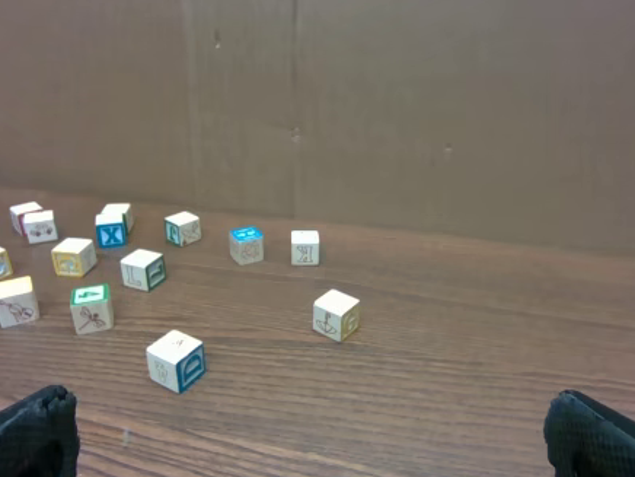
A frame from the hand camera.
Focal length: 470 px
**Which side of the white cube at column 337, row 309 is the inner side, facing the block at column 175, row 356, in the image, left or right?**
left

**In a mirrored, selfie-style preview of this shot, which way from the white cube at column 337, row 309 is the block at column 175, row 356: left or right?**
right

